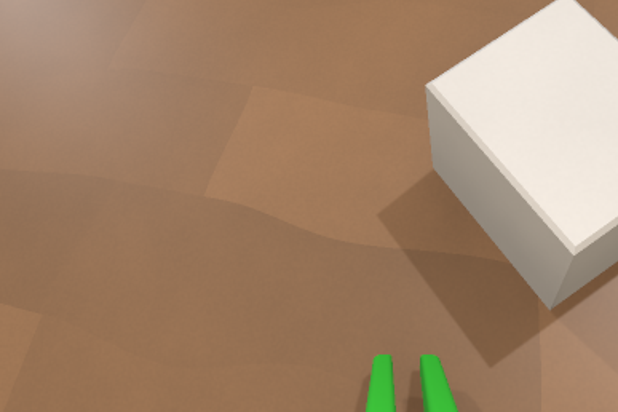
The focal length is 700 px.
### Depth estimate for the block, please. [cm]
About 11.9 cm.

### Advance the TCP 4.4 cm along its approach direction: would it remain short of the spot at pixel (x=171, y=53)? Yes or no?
Yes.

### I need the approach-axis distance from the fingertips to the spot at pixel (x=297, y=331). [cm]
About 1.2 cm.

